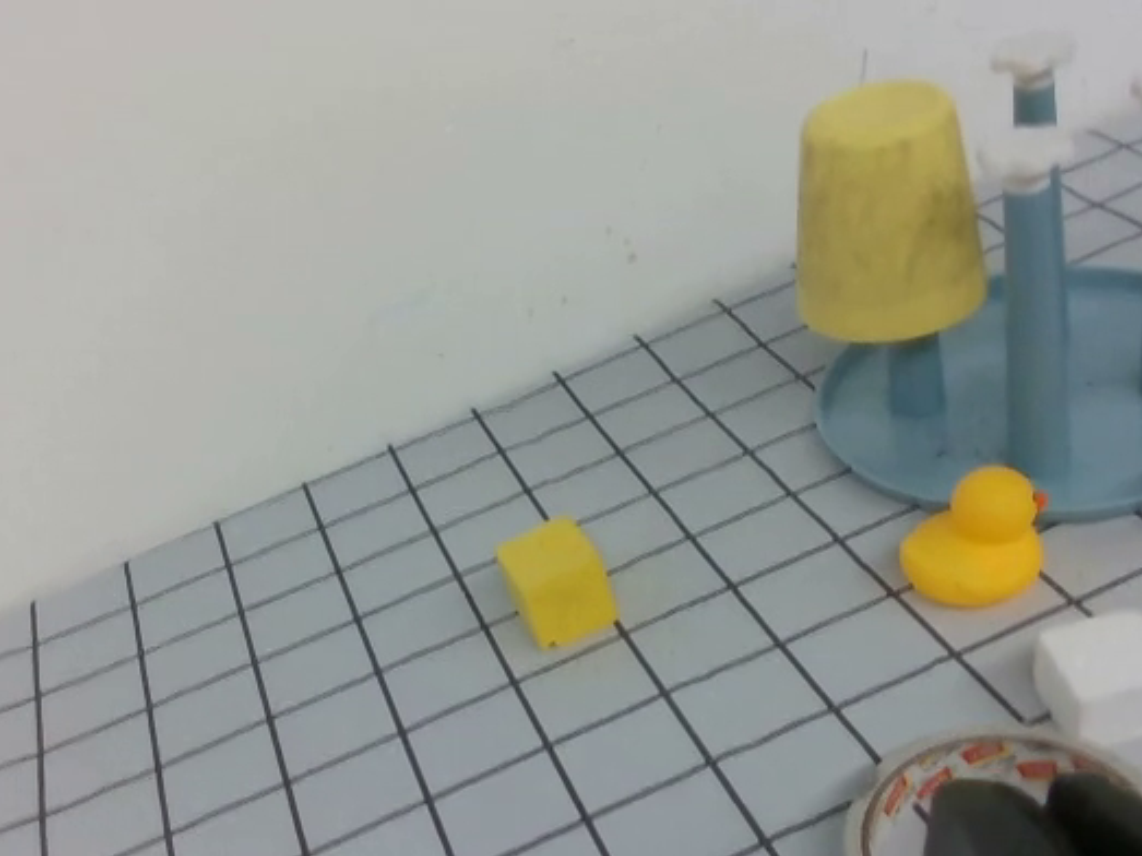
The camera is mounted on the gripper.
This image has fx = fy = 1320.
Tell me how far into the scene the yellow cube seen at (551, 566) sits, measured from the camera.
52.5 centimetres
In three-dimensional space, how far apart are the tape roll seen at (887, 824) and the yellow duck seen at (974, 555)?
11.6 centimetres
Is the yellow duck seen at (974, 555) small enough across to fit a 4 centimetres opening?
No
Any idea how wide the yellow cube seen at (551, 566) is?
3.7 centimetres
